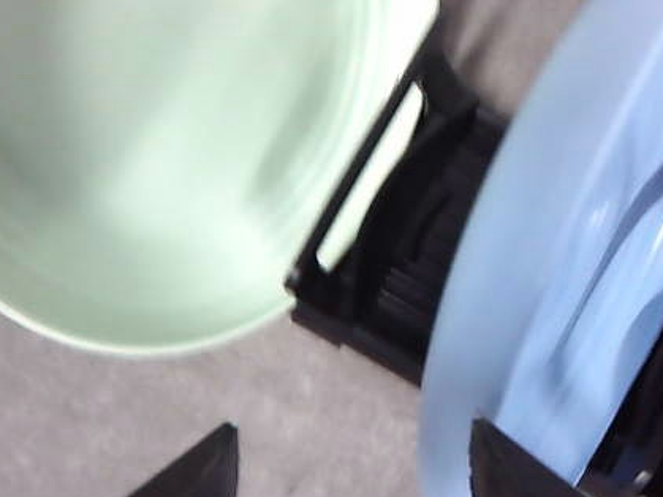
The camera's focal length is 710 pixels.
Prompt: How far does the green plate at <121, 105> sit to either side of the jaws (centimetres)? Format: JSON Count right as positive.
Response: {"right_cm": -7.1}

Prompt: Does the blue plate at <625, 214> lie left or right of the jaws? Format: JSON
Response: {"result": "right"}

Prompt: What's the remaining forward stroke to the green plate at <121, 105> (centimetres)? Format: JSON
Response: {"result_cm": 11.6}

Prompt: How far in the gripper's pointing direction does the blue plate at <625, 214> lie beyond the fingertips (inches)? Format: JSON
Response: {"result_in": 4.9}

